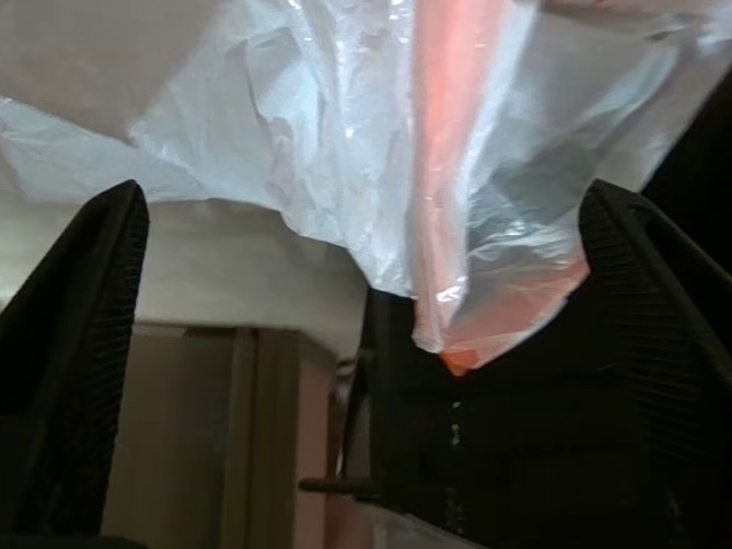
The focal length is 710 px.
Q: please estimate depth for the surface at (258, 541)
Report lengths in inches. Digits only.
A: 40.1
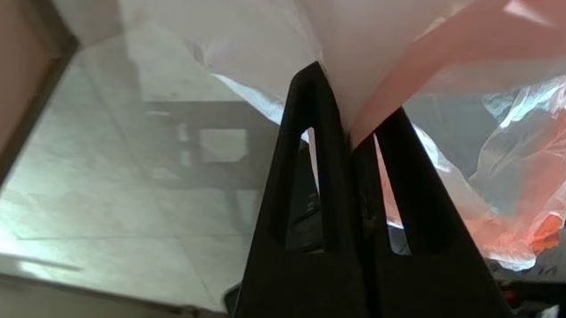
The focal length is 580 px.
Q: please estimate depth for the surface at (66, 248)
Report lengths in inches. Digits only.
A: 43.7
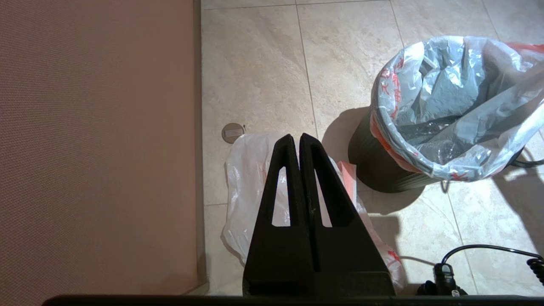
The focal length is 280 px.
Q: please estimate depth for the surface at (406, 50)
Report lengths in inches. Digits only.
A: 18.8
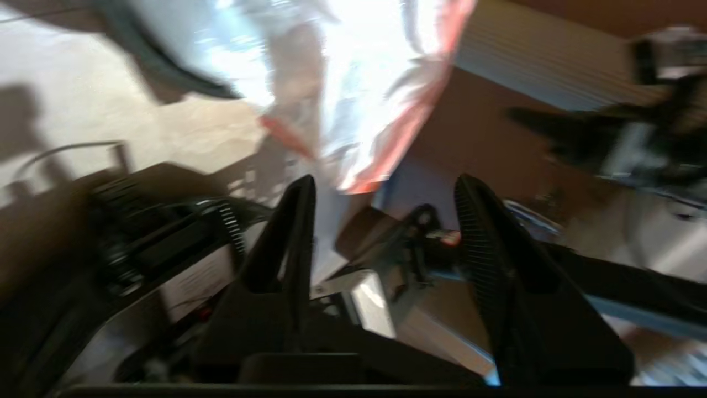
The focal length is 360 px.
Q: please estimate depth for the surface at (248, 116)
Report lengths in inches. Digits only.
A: 30.7
